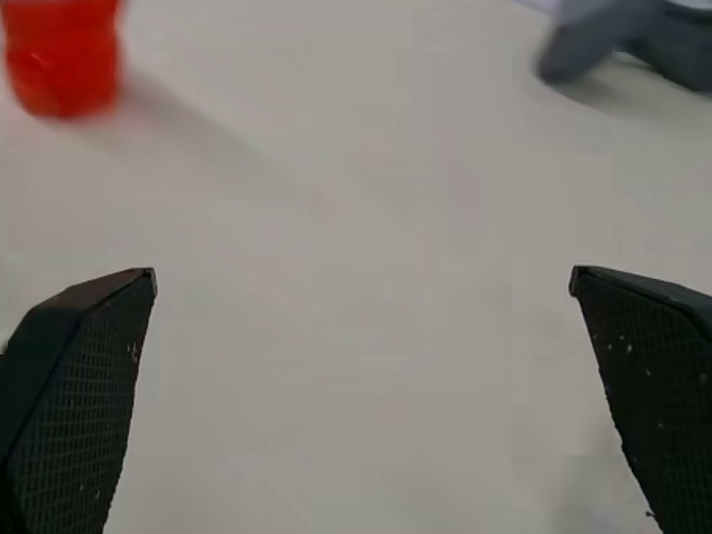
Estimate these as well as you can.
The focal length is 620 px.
**From the camera's point of view, is the surface at (x=224, y=158) or the surface at (x=635, y=415) farther away?
[A] the surface at (x=635, y=415)
[B] the surface at (x=224, y=158)**
B

**Work out how far the surface at (x=14, y=383) is from the camera's viewpoint.
[A] 6.1 cm
[B] 12.1 cm**
A

**distance from camera to the surface at (x=126, y=347)?
[A] 4.6 cm
[B] 8.6 cm
[C] 16.0 cm
[D] 2.5 cm**
B

**Let me check the distance from the surface at (x=126, y=347) to the surface at (x=224, y=158).
[A] 25.3 cm
[B] 18.1 cm**
A

**From this vantage point, how far off is the surface at (x=665, y=355)?
[A] 8.1 cm
[B] 15.7 cm**
A

**How far from the camera would you say the surface at (x=90, y=378) is?
[A] 4.1 cm
[B] 7.2 cm**
B

